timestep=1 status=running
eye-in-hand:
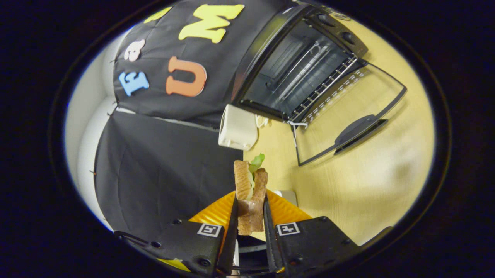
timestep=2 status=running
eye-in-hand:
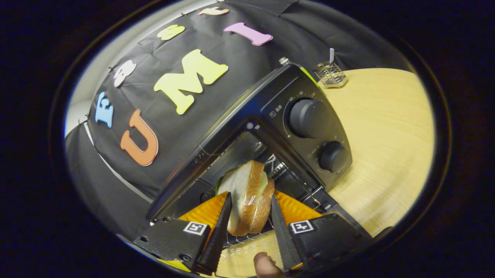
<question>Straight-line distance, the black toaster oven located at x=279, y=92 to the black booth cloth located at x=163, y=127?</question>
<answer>Approx. 60.8 cm.</answer>
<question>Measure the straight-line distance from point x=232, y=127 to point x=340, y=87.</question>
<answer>Approx. 52.4 cm.</answer>
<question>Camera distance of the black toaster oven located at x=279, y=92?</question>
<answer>Approx. 8.1 cm.</answer>
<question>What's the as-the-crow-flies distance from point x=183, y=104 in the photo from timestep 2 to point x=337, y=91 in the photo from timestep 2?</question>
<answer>Approx. 66.0 cm.</answer>
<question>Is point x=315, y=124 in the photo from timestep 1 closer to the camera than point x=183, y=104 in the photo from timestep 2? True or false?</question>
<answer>True.</answer>
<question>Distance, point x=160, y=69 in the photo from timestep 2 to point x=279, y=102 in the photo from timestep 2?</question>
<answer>Approx. 76.0 cm.</answer>
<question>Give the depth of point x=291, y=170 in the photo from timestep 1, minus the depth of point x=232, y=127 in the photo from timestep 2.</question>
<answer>26.4 cm.</answer>
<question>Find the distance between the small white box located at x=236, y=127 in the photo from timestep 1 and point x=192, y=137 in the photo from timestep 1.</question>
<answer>Approx. 50.3 cm.</answer>
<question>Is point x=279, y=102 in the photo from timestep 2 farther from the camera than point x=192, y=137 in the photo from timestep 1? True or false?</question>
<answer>False.</answer>
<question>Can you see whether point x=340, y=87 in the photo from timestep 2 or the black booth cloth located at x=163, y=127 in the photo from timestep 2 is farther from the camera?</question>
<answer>The black booth cloth located at x=163, y=127 in the photo from timestep 2.</answer>
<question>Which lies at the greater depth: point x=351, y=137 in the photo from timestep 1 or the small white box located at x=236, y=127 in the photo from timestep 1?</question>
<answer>The small white box located at x=236, y=127 in the photo from timestep 1.</answer>
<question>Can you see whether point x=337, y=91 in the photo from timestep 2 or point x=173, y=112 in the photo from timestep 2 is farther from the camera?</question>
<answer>Point x=173, y=112 in the photo from timestep 2.</answer>
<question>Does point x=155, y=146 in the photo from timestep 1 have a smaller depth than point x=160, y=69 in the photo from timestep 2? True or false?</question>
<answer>False.</answer>
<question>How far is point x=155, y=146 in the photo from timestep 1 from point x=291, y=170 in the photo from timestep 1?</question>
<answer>Approx. 87.4 cm.</answer>
